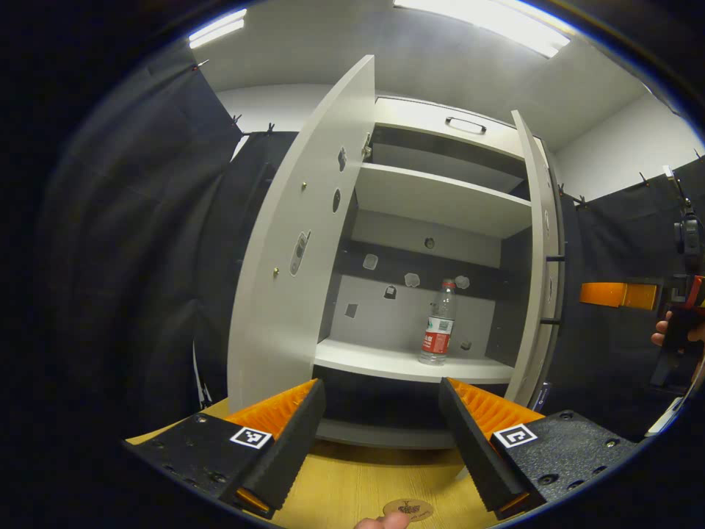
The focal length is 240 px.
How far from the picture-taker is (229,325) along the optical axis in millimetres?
955

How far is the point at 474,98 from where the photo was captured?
4.782 ft

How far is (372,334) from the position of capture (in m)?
0.718

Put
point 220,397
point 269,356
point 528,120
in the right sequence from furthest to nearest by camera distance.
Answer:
point 528,120, point 220,397, point 269,356

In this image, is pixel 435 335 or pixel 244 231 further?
pixel 244 231

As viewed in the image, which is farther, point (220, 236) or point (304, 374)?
point (220, 236)

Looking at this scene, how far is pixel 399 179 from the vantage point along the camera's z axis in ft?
1.742

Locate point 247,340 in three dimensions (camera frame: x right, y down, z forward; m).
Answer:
(-0.094, 0.074, 0.182)

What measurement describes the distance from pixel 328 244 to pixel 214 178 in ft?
3.247

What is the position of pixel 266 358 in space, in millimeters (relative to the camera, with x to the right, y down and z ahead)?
(-95, 111, 221)

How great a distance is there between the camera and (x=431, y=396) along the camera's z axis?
2.155 feet

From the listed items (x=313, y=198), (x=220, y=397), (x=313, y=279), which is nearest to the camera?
(x=313, y=198)

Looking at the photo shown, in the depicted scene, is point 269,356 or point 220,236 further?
point 220,236

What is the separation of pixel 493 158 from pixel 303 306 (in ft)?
2.153

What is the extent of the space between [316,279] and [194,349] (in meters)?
0.871

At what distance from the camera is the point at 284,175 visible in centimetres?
20.5

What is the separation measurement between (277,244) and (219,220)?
988mm

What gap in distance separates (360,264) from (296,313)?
1.550ft

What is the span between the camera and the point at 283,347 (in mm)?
267

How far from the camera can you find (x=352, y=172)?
1.445 feet

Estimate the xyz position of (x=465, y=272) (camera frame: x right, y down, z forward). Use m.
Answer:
(0.374, 0.029, 0.717)

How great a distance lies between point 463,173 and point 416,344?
660mm

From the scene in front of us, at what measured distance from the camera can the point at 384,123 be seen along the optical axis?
0.528 metres
